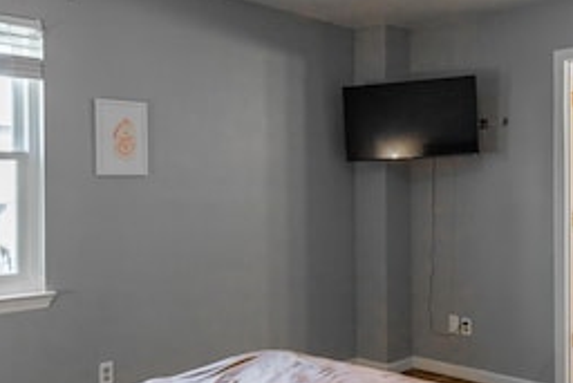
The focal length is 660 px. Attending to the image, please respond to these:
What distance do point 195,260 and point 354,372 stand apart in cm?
162

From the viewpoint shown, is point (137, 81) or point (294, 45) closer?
point (137, 81)

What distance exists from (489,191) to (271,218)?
145 centimetres

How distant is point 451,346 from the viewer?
14.9 feet

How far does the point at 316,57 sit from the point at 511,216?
1673 millimetres

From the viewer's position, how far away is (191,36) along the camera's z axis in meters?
3.82

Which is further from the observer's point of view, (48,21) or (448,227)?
(448,227)

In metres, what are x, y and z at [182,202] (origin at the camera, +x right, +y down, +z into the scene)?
(-0.58, 0.07, 3.75)

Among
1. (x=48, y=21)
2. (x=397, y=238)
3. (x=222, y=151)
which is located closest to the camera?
(x=48, y=21)

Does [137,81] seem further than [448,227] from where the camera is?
No

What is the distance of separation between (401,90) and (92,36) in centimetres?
201

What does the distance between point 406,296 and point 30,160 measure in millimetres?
2746

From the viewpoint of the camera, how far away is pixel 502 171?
4.27 metres

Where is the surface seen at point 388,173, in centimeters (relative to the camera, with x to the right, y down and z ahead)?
(72, -12, 464)

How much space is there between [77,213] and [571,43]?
2983 mm

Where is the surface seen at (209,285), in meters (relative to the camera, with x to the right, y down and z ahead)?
(-0.44, 0.55, 3.87)

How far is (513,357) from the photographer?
4.21 meters

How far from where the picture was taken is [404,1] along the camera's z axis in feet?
13.5

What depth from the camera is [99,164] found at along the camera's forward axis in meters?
3.40

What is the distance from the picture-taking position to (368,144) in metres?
4.49

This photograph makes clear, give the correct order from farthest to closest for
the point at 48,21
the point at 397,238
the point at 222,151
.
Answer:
the point at 397,238, the point at 222,151, the point at 48,21

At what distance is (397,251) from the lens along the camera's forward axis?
15.3ft

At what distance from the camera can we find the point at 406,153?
4344 mm
